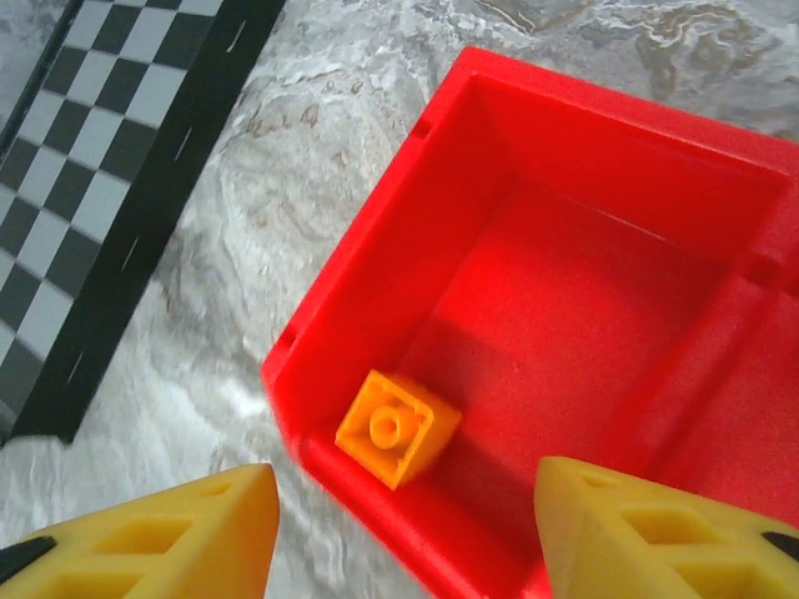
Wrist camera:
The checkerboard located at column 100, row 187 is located 31 cm from the end effector's fingertips.
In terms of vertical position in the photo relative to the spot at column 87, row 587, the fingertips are further up.
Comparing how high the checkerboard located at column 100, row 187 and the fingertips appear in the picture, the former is higher.
